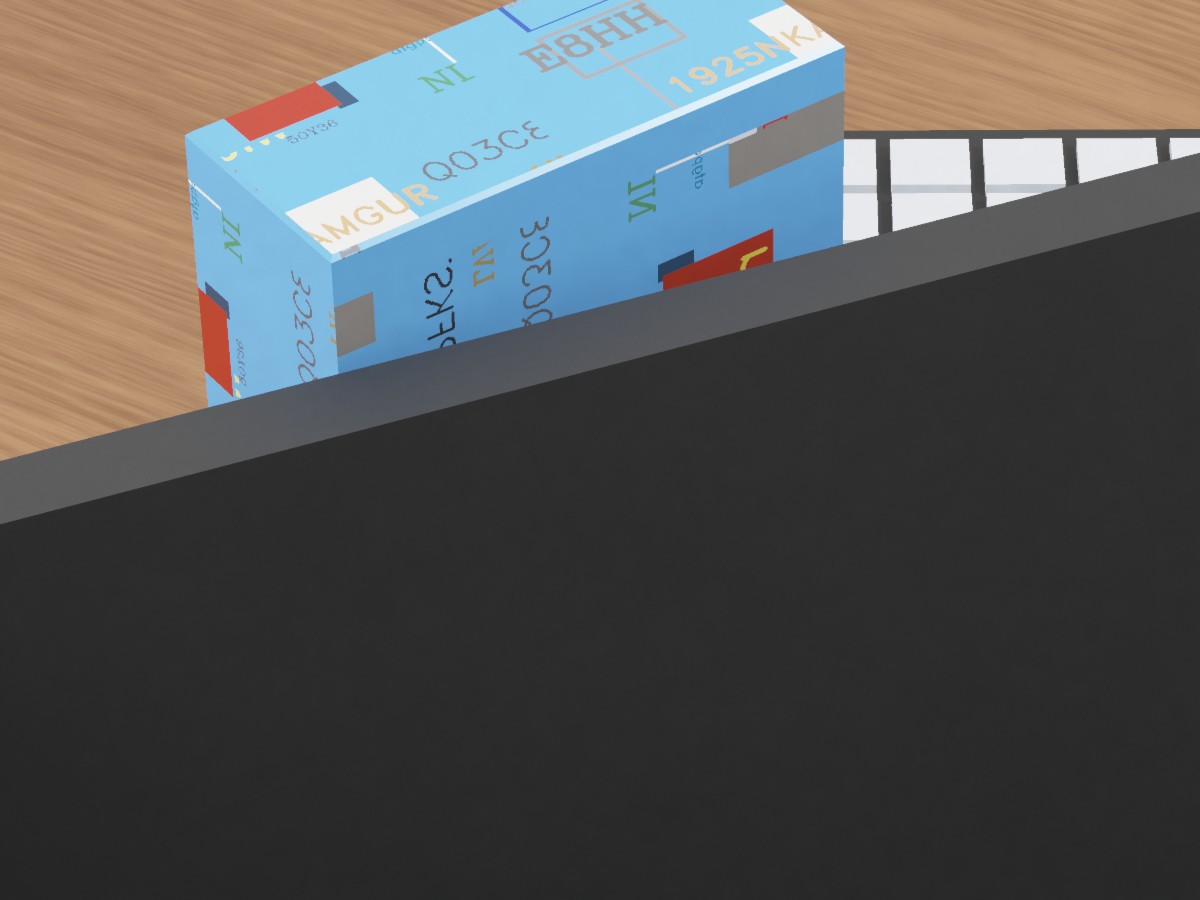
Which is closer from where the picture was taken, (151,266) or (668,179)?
(668,179)

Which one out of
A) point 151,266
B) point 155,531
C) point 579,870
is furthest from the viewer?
point 151,266

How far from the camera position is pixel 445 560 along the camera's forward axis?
2.460ft

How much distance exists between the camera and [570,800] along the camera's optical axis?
788 millimetres

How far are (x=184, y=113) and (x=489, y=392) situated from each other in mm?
371

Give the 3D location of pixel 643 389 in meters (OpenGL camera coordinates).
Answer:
(0.006, 0.009, -0.745)

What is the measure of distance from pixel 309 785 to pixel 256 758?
0.037ft

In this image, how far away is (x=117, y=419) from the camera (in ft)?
3.316

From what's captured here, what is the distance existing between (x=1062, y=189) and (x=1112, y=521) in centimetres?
5.7

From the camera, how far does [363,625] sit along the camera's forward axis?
29.57 inches

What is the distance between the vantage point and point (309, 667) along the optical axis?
75.2 centimetres

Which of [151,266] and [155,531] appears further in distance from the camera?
[151,266]

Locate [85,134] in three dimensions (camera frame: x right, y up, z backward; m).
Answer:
(-0.109, 0.067, -1.088)

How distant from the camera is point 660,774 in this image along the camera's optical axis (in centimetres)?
79.2

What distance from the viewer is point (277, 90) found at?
3.608 ft

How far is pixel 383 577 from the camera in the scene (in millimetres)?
747

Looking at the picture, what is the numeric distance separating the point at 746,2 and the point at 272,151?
0.080 m

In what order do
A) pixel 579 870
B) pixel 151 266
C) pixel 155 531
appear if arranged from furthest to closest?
pixel 151 266 > pixel 579 870 > pixel 155 531

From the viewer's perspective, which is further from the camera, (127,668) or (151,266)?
(151,266)

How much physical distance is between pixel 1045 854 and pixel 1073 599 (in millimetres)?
53

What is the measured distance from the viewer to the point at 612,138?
2.479ft

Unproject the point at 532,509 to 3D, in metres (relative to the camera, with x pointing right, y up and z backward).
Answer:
(-0.010, -0.009, -0.750)
